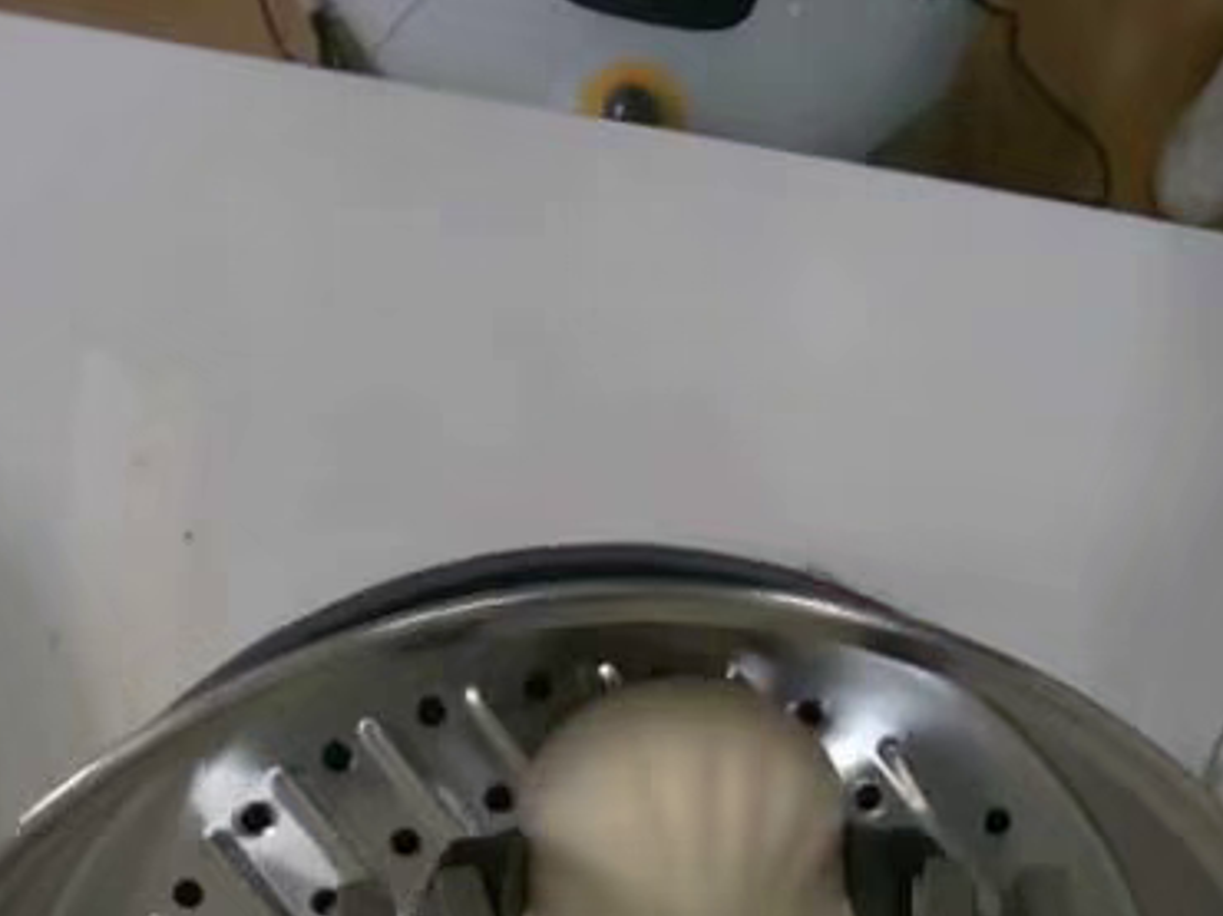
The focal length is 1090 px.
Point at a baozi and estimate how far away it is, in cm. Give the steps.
Pixel: (682, 811)
Opposite edges: (524, 817), (845, 811)
Span in the image = √((845 - 524)² + (817 - 811)²) = 321 px
Actual span ≈ 7.1 cm
Depth = focal length · actual span / span in the image = 1090 · 7.1 / 321 = 24.1 cm
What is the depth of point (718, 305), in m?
0.387
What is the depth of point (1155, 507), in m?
0.415
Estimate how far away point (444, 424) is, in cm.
38.1
